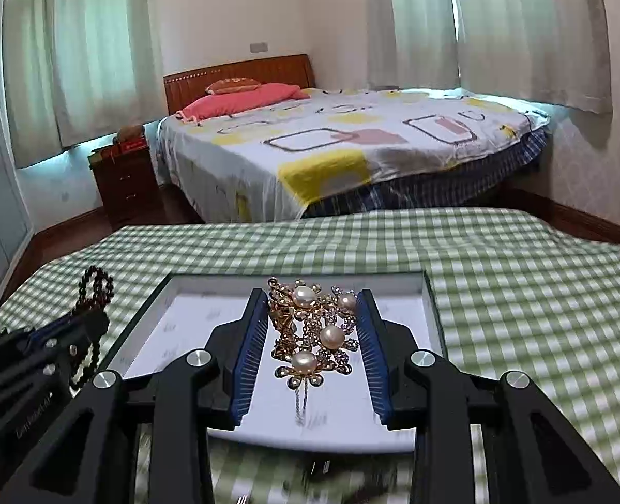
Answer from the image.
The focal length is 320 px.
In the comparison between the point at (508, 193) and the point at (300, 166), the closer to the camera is the point at (300, 166).
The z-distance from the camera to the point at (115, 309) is 41 centimetres.
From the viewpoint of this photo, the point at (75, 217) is 211 centimetres away.
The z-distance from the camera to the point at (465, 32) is 128 centimetres.
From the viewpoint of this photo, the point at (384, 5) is 160 centimetres away.
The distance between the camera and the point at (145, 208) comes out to 212 centimetres.
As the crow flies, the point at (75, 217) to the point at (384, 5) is 286 centimetres.
